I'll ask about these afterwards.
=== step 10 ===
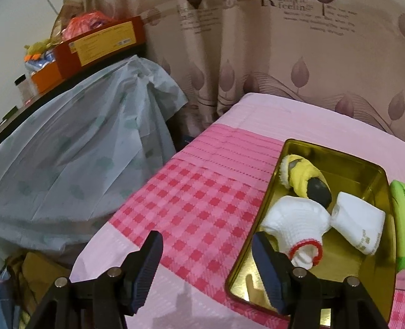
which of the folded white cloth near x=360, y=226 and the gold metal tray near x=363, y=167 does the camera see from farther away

The gold metal tray

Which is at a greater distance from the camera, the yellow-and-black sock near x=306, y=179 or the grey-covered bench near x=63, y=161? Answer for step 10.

The grey-covered bench

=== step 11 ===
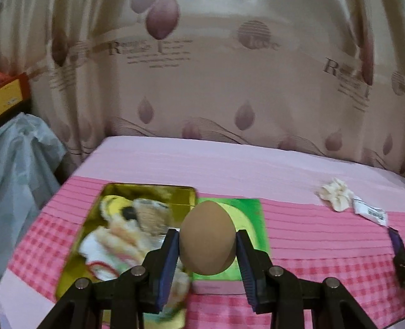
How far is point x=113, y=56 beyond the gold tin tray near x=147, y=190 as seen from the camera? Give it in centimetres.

11.1 cm

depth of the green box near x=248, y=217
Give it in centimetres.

25.0 cm

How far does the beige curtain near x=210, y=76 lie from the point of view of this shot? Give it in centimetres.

45.9 cm

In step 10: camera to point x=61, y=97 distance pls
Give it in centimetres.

44.6 cm

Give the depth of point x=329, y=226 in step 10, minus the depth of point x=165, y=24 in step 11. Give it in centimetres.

-20.4 cm

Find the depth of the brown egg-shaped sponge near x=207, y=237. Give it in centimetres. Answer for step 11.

10.3 cm

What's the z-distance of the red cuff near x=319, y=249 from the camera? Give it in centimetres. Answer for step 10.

14.6 cm

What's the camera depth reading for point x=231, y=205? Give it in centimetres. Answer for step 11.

26.7 cm

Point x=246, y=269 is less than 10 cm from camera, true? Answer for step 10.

No

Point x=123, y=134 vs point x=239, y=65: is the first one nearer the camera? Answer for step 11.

No

